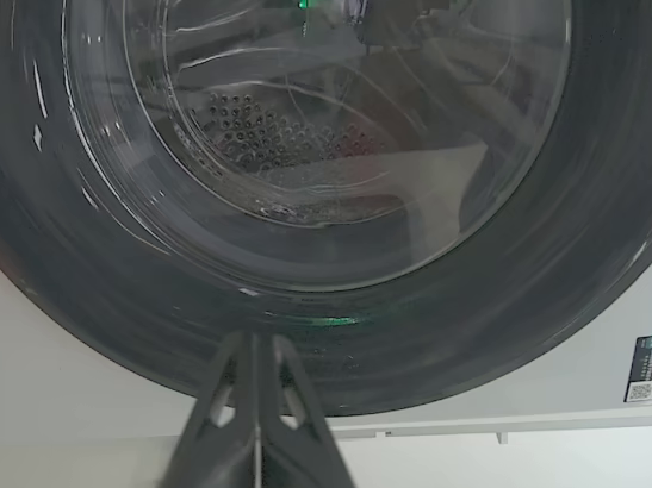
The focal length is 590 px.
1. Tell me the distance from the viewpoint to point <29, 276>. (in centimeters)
37.1
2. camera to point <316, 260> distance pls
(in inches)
15.7
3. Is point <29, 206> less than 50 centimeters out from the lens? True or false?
true
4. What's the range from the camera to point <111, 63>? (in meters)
0.363
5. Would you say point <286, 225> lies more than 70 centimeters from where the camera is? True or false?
false
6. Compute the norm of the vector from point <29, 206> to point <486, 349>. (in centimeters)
30.5
